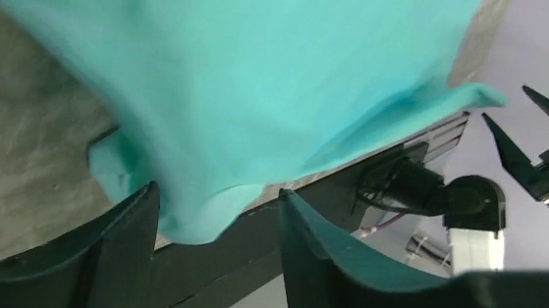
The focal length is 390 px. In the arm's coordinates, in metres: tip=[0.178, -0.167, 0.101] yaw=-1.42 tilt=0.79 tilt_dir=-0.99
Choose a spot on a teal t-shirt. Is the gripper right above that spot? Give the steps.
Teal t-shirt: at (259, 48)
Going straight down, the gripper lands at: (101, 107)
Gap right in the image: about 0.121 m
Gap up in the image: about 0.008 m
Image right, in the arm's axes = (cos(yaw), sin(yaw)) = (cos(-1.42), sin(-1.42)) = (0.150, -0.989)
Image up, in the arm's axes = (-sin(yaw), cos(yaw)) = (0.989, 0.150)
Move = gap right * image right + gap up * image up = 0.121 * (0.150, -0.989) + 0.008 * (0.989, 0.150) = (0.026, -0.118) m
Goal = tip + move = (0.178, -0.167) + (0.026, -0.118) = (0.204, -0.285) m
Distance to move = sqrt(0.026^2 + (-0.118)^2) = 0.121 m
Lined up (within 0.02 m)? 0.121 >= 0.02, so no
